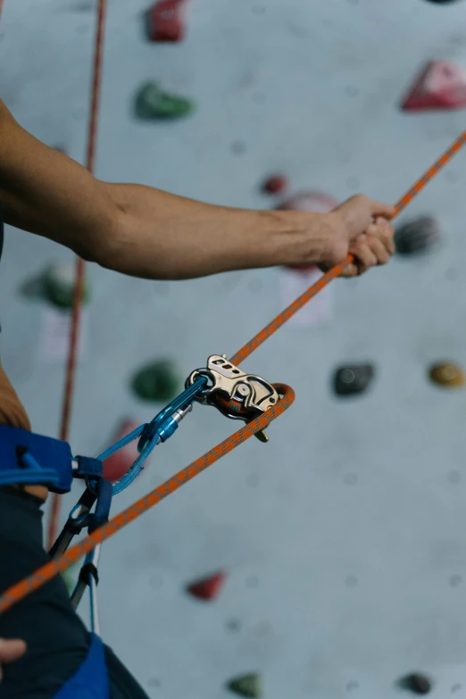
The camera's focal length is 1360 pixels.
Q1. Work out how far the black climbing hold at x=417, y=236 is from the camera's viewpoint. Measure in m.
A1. 3.34

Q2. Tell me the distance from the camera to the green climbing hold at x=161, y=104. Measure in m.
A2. 3.46

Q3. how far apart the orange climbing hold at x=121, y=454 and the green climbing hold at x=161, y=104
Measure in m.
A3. 0.90

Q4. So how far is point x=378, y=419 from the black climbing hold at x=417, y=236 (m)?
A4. 0.46

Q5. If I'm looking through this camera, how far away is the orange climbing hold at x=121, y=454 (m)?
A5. 3.38

